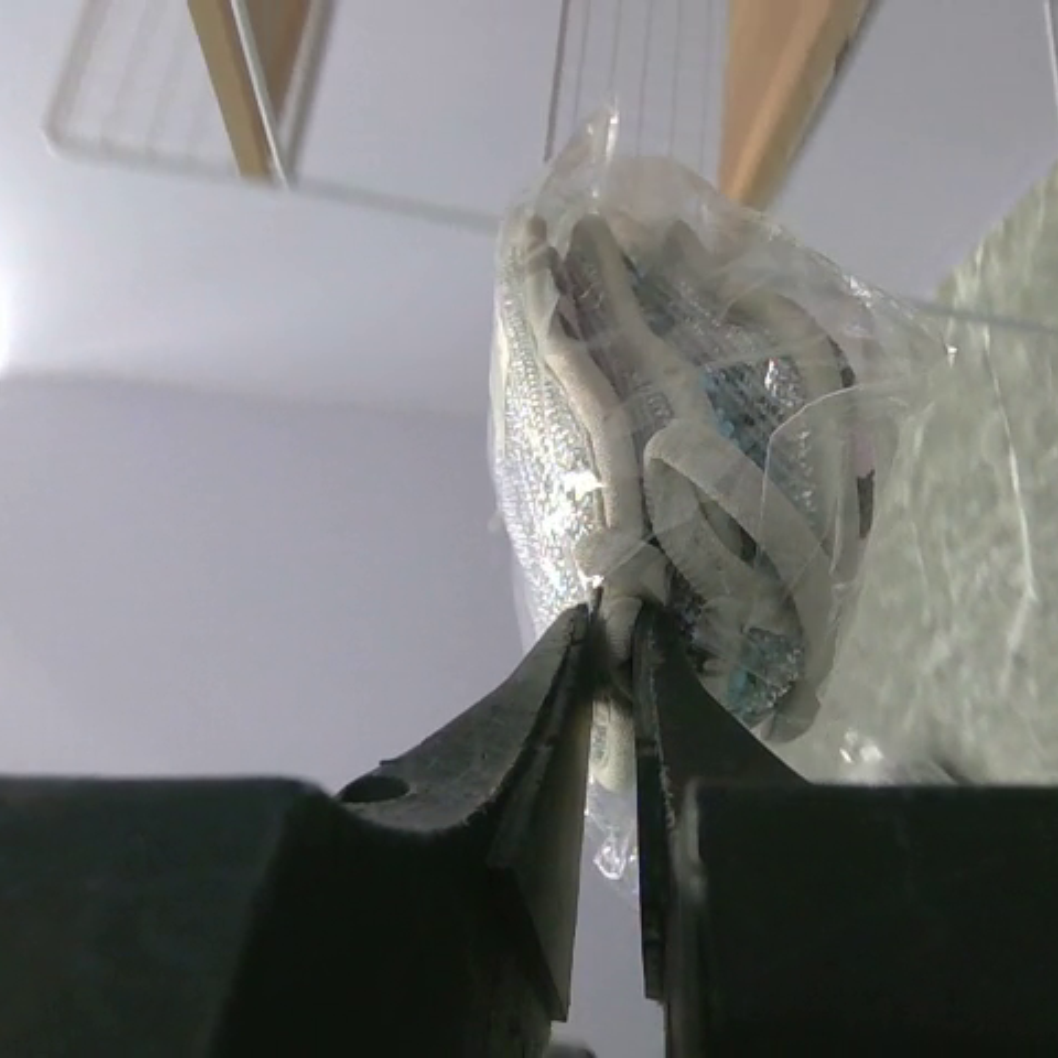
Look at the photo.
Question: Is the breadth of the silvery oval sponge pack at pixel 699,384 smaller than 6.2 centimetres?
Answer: no

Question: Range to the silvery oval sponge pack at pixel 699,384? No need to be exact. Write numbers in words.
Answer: fifteen centimetres

